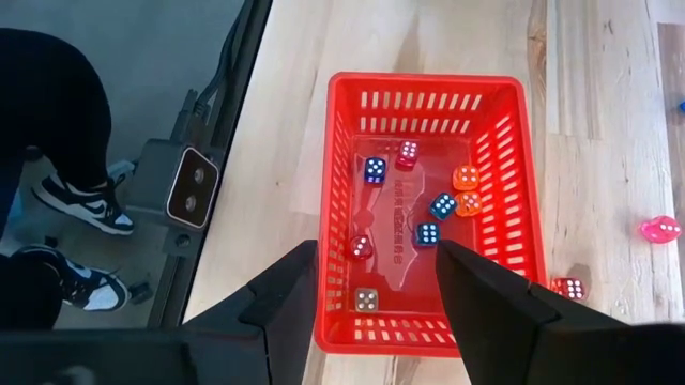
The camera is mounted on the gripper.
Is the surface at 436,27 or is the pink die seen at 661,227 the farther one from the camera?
the surface at 436,27

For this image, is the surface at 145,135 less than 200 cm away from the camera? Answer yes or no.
yes

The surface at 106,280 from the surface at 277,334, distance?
110.3 cm

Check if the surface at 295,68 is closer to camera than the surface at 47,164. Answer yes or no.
yes

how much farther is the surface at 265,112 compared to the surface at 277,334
20.0 cm

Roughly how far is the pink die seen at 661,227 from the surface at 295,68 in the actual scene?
27.9 cm

